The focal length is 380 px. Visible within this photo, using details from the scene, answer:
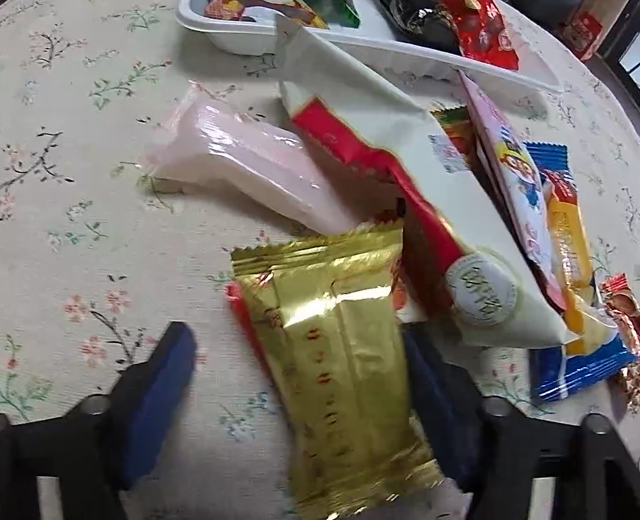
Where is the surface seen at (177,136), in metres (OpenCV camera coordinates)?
(-0.056, -0.048, 0.135)

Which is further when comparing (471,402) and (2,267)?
(2,267)

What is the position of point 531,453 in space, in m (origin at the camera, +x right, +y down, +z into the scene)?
(0.045, 0.041, 0.062)

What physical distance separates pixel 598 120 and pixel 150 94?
0.378 metres

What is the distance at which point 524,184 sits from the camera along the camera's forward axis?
0.125 metres

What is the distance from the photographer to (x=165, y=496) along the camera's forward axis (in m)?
0.095

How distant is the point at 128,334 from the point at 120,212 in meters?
0.051

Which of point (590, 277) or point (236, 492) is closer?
point (236, 492)

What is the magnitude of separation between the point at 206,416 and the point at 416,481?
6.9cm

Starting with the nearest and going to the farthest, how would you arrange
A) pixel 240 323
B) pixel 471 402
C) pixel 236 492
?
pixel 471 402
pixel 236 492
pixel 240 323

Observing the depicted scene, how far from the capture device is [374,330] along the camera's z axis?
0.327 feet

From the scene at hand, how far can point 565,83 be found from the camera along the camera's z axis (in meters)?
0.287

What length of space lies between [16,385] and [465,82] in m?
0.226

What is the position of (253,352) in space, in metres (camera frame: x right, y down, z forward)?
(-0.022, 0.032, 0.124)

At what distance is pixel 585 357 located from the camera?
0.132 metres

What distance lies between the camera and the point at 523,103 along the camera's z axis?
9.40 inches

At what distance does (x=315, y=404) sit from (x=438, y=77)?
8.32 inches

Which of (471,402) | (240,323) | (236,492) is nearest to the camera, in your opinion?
(471,402)

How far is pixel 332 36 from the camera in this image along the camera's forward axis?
0.170m

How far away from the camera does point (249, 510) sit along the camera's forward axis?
99 mm

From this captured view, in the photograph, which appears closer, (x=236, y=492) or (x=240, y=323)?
(x=236, y=492)

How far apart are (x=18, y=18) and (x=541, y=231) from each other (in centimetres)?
37.0

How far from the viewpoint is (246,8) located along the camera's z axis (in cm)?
16.9
